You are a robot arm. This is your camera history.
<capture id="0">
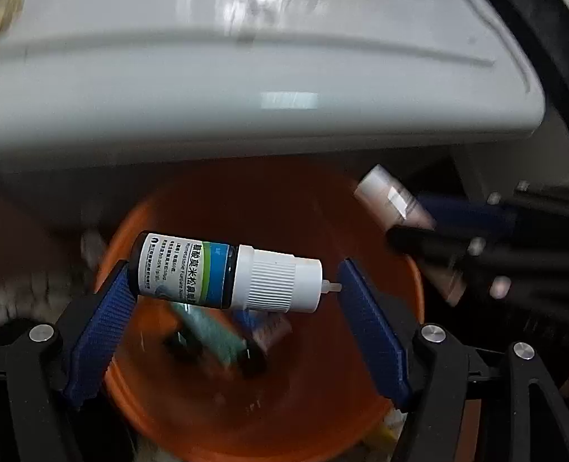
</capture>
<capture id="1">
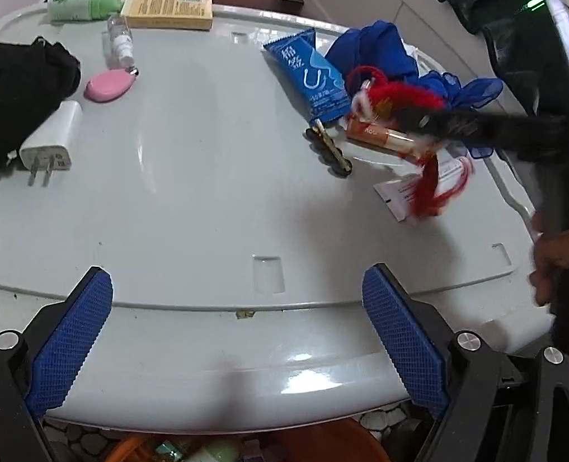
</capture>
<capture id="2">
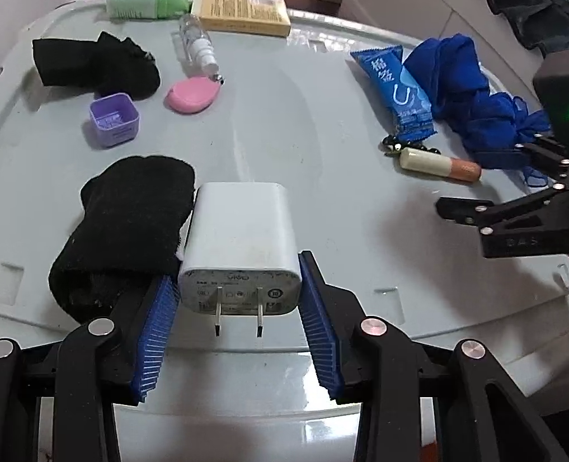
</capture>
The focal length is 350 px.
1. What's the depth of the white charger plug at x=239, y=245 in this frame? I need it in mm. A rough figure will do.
approximately 113 mm
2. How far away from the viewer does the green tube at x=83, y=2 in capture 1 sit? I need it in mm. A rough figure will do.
approximately 274 mm
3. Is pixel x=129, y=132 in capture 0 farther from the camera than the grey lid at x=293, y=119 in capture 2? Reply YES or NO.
NO
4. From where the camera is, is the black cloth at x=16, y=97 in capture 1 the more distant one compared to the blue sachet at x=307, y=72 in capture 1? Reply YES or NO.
NO
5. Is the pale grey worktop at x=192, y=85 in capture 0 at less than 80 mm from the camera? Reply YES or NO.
NO
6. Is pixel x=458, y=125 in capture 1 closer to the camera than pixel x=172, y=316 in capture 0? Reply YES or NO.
YES
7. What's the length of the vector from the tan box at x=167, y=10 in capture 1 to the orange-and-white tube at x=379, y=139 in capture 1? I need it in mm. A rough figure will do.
approximately 275 mm
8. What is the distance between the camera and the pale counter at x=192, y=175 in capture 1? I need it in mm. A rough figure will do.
approximately 239 mm
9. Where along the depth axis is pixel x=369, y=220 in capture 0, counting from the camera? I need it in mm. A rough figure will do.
approximately 277 mm
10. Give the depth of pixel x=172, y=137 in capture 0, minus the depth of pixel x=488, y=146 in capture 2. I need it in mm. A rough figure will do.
-130 mm
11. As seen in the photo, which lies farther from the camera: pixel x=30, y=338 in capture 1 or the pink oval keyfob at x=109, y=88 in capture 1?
the pink oval keyfob at x=109, y=88 in capture 1
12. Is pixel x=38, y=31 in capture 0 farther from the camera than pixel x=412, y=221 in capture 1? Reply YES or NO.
NO
